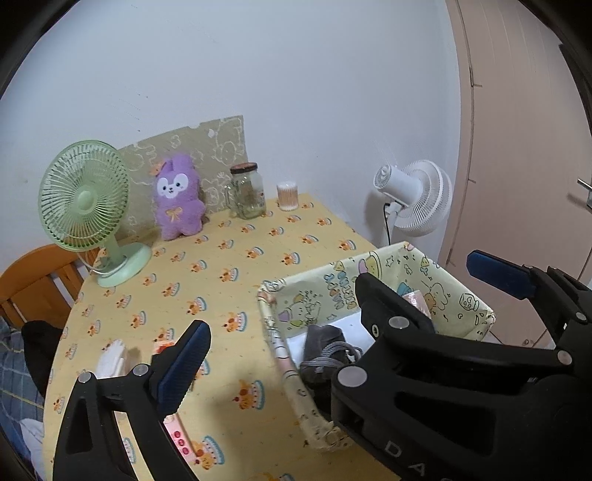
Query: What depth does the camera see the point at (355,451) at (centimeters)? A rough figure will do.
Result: 15
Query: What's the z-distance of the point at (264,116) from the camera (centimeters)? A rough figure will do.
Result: 56
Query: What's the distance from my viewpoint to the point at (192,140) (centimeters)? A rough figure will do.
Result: 52
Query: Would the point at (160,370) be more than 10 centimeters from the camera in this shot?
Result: Nope.
